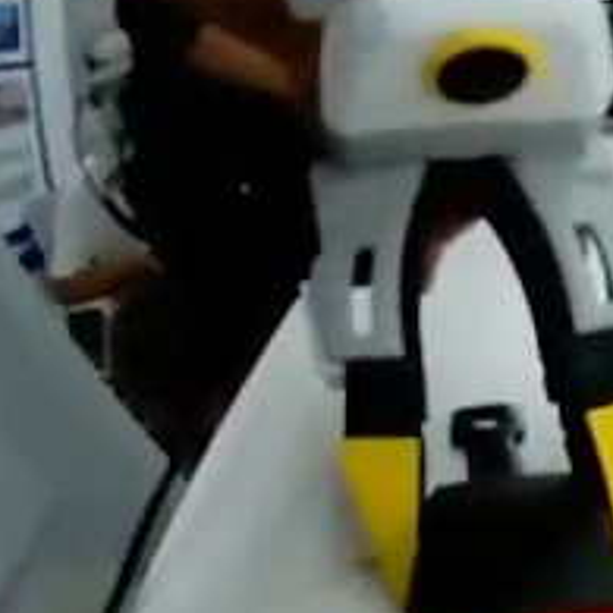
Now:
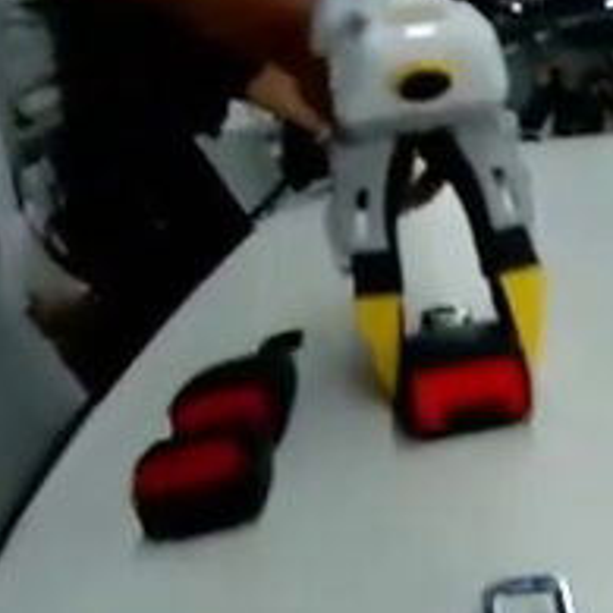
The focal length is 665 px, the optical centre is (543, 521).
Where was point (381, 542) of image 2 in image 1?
out of view
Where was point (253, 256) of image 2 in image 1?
hidden
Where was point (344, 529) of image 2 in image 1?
out of view
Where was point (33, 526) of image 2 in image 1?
out of view
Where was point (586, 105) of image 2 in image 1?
out of view
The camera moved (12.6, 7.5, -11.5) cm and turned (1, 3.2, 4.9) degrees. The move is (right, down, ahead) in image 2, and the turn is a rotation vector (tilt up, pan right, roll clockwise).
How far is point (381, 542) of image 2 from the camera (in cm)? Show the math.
Match in image 1: out of view, so can't triangulate
Estimated depth ≈ 21.6 cm
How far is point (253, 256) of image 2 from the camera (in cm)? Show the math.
Match in image 1: hidden, so can't triangulate
Estimated depth ≈ 66.0 cm
